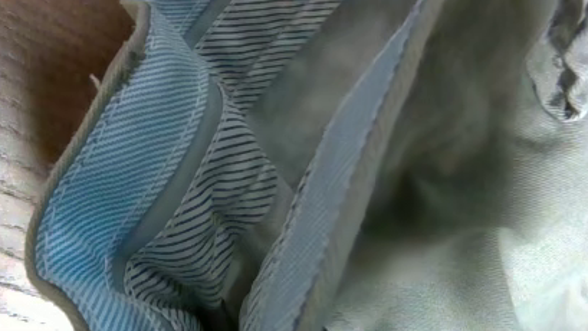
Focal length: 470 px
From the camera's viewpoint, the farther of the surface at (216, 19) and the surface at (561, 7) is the surface at (561, 7).
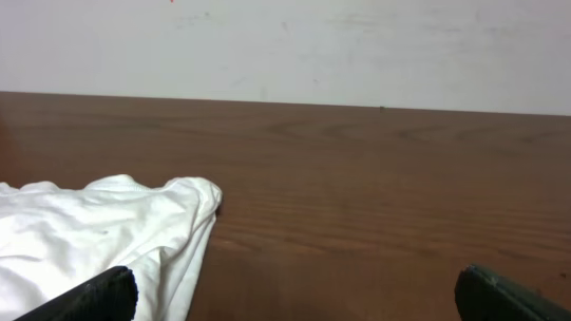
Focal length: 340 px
From the camera's viewpoint, the farther of the surface at (368, 173) and the surface at (116, 62) is the surface at (116, 62).
